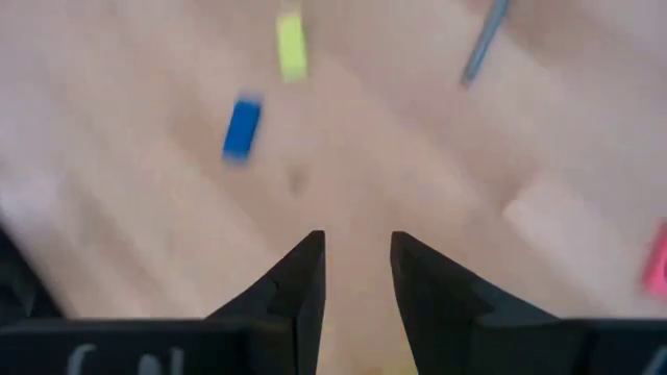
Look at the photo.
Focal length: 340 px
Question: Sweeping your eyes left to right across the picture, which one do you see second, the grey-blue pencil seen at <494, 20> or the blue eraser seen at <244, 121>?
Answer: The grey-blue pencil.

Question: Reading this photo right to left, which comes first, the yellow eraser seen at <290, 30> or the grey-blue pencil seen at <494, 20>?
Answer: The grey-blue pencil.

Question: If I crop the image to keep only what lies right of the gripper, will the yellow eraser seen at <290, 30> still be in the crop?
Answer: No.

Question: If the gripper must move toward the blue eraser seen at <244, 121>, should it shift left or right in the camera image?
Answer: Left.

